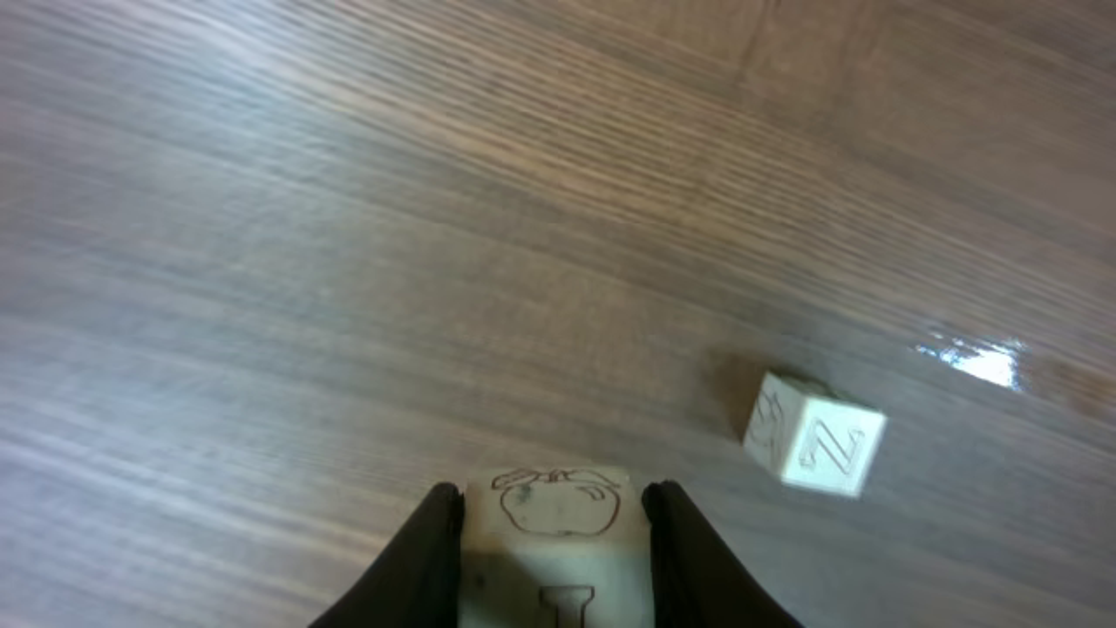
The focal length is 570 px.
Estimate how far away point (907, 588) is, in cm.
23.5
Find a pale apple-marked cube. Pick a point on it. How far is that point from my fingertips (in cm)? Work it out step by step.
Where the fingertips would meet: pixel (555, 516), depth ≈ 9.5 cm
Pale apple-marked cube: pixel (815, 433), depth ≈ 18.6 cm
Ahead = object depth - fingertip depth = 18.6 - 9.5 = 9.1 cm
Right of the fingertips ≈ 8.5 cm
Down from the fingertips ≈ 0.5 cm
Total distance = sqrt(ahead^2 + right^2 + down^2) = sqrt(9.1^2 + 8.5^2 + 0.5^2) = 12.5 cm
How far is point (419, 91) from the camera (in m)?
0.186
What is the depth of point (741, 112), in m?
0.197
